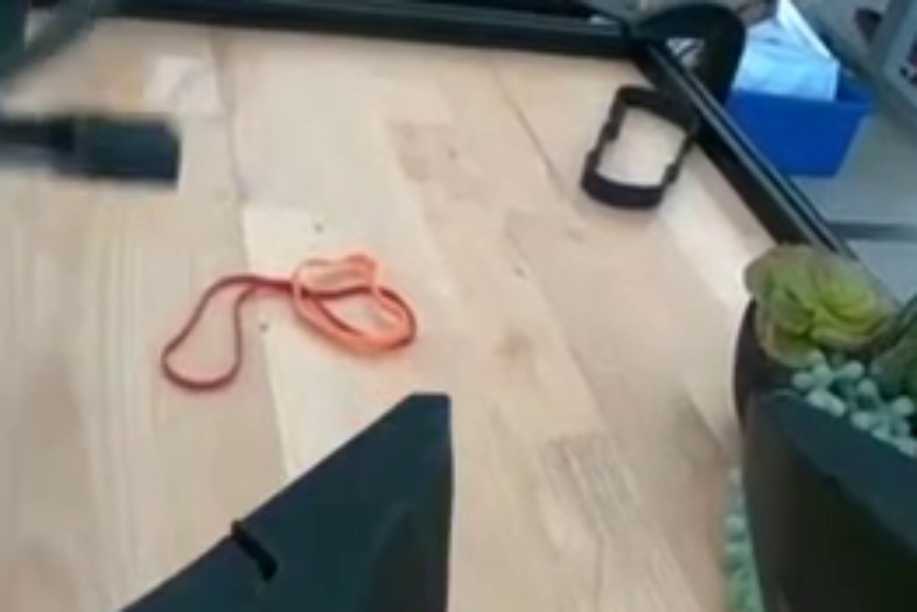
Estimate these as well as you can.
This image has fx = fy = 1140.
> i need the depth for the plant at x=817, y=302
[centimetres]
45.4 cm
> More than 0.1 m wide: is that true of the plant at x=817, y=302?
no
